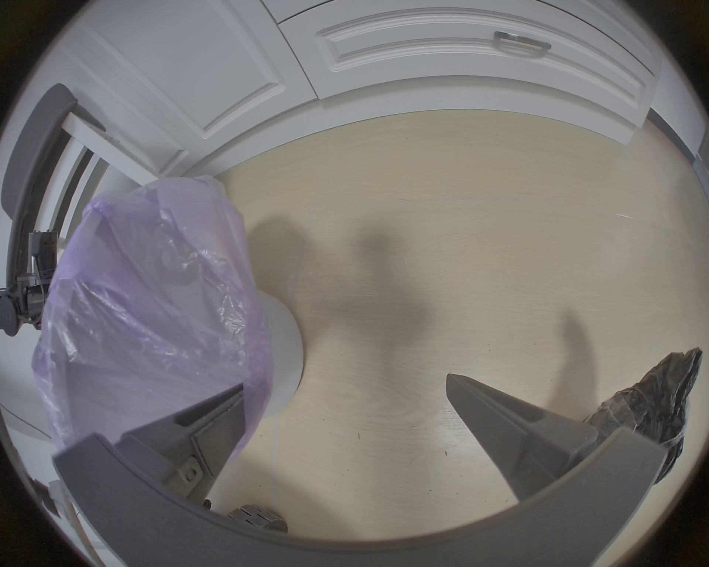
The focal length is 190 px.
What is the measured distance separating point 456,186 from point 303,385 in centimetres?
34.5

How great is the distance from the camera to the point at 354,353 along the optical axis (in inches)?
8.60

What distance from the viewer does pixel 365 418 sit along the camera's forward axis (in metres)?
0.19

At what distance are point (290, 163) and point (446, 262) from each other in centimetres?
39.9

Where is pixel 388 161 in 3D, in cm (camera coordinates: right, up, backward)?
(6.0, 21.0, -29.2)

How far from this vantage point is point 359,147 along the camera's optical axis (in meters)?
0.33

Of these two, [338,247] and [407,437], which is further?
[338,247]

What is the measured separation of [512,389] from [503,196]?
9.66 inches

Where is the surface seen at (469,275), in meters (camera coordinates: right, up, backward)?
(0.134, 0.010, -0.201)

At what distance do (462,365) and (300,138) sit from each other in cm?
57.8

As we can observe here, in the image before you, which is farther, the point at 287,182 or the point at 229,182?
the point at 229,182

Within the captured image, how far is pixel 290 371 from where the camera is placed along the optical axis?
0.21 m

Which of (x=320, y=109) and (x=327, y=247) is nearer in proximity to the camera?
(x=327, y=247)

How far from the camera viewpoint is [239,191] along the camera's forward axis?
43.0 cm

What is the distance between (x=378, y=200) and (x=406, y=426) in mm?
298

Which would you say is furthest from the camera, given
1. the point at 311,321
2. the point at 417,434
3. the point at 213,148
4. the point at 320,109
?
the point at 213,148

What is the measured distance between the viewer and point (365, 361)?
0.694 ft

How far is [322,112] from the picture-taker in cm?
33.7

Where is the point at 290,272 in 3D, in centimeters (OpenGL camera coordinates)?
(-9.8, 1.8, -28.5)

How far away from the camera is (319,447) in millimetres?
193

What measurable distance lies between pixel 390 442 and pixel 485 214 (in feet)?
0.99

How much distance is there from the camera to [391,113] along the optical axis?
328 mm

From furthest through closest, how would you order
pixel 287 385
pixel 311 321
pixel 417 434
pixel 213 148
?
pixel 213 148, pixel 311 321, pixel 287 385, pixel 417 434
